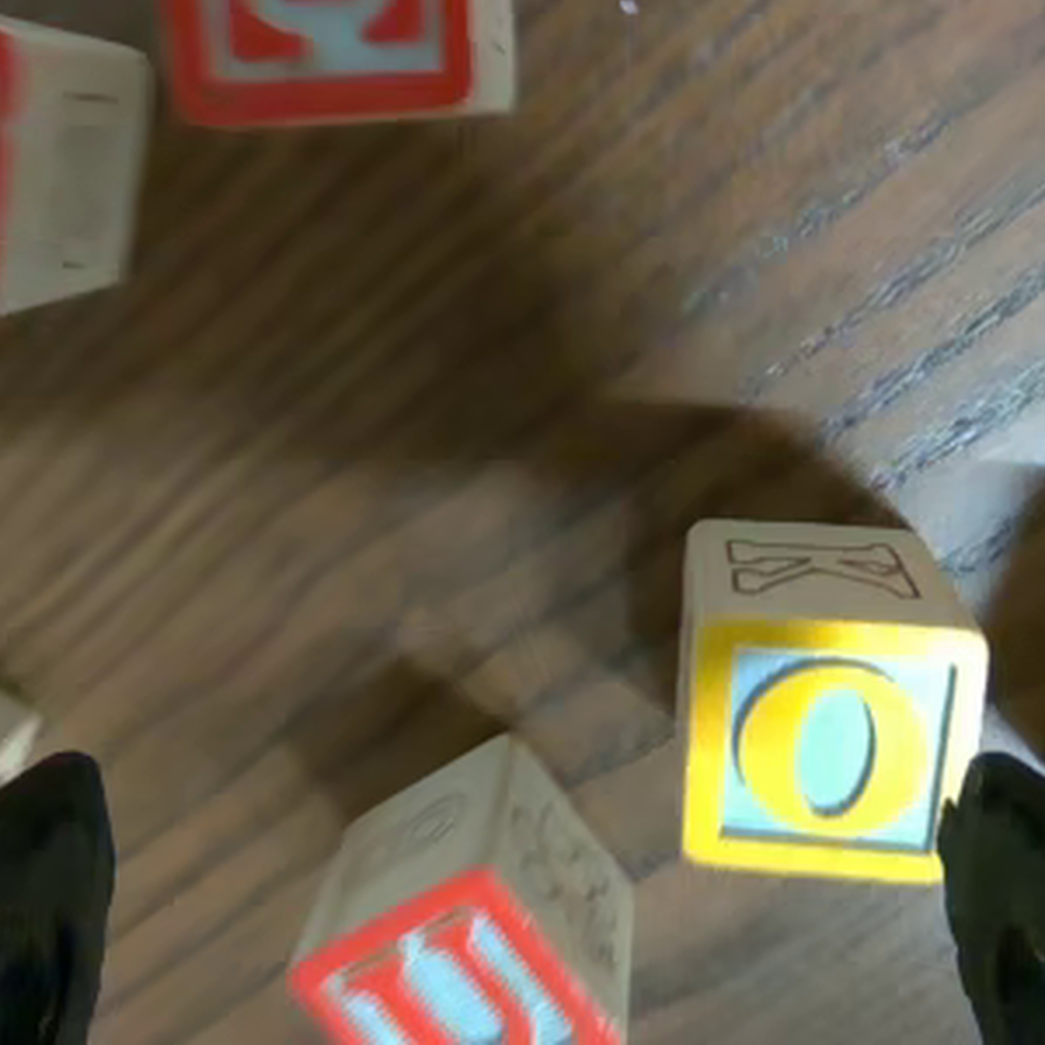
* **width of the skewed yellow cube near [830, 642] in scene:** 3.1 centimetres
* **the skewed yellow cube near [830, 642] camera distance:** 11.5 centimetres
